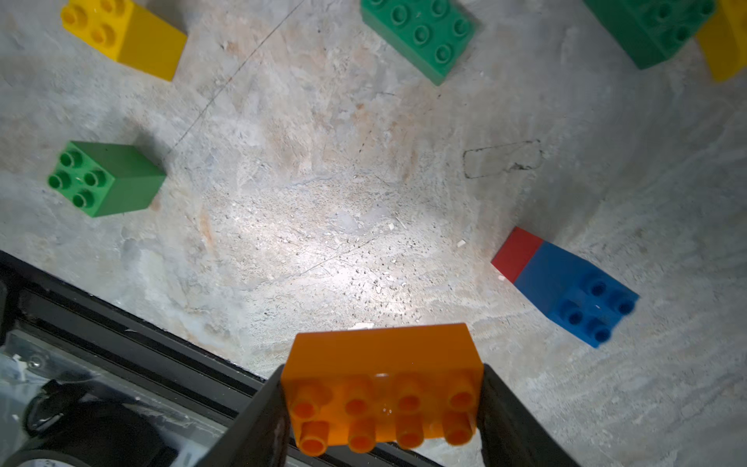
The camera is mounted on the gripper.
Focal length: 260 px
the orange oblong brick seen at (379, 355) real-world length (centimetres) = 6.2
